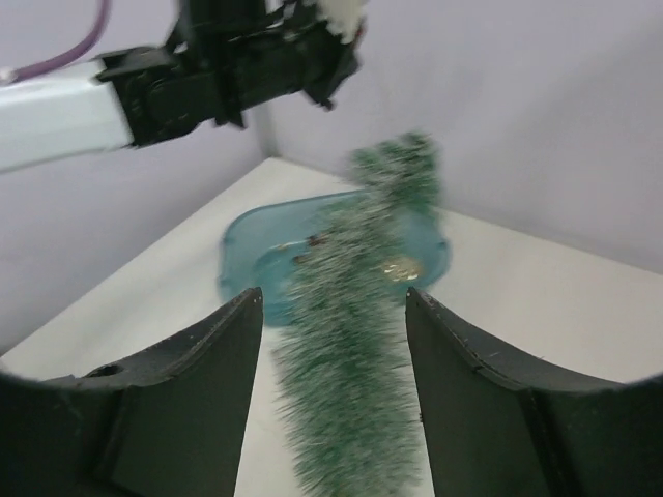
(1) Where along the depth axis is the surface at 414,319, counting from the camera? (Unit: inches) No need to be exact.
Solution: Approx. 5 inches.
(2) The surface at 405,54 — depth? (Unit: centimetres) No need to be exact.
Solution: Approx. 70 centimetres.
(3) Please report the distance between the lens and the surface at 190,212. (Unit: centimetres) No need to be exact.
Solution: Approx. 94 centimetres.
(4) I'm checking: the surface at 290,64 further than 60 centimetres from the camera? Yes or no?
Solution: No.
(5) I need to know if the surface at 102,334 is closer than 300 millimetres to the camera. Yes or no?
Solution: No.
